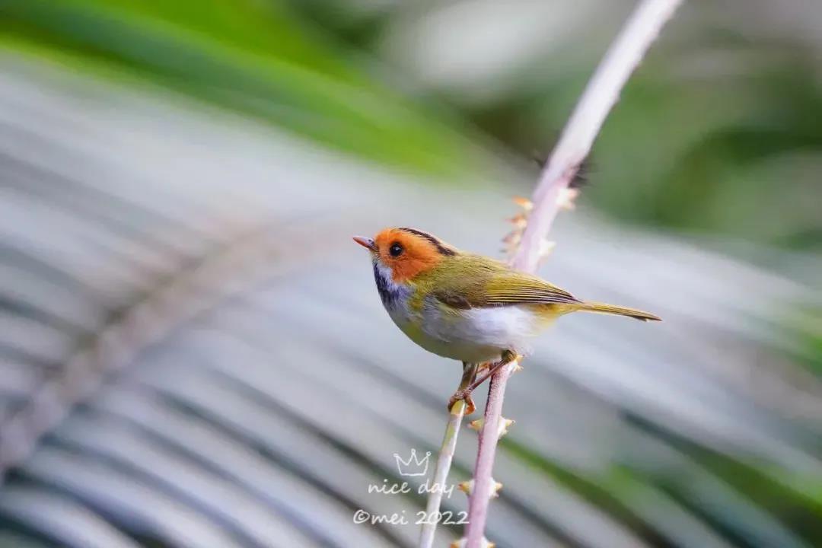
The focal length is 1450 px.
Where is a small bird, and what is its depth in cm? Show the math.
Pixel: (466, 301)
Opposite edges: (353, 237), (659, 319)
Size in pixels = sqrt((659 - 353)^2 + (319 - 237)^2) = 317 px
True size: about 9.8 cm
Distance = focal length * true size / size in pixels = 1450 * 9.8 / 317 = 44.8 cm
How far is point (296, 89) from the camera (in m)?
0.53
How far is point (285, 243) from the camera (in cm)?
47.2
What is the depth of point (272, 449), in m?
0.41
